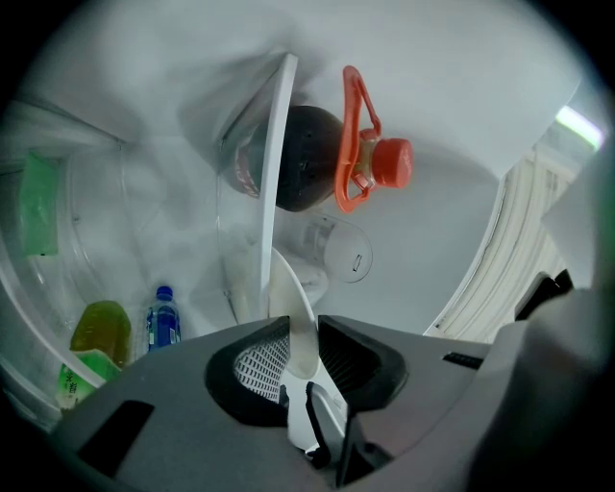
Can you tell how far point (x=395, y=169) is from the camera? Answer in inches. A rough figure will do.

3 inches

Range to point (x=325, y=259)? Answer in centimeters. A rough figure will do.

32 centimeters

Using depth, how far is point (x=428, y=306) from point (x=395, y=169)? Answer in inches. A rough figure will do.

9 inches

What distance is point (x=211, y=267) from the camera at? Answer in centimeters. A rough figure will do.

34 centimeters

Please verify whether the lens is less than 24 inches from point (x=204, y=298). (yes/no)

yes

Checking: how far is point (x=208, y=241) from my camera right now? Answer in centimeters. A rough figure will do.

31 centimeters

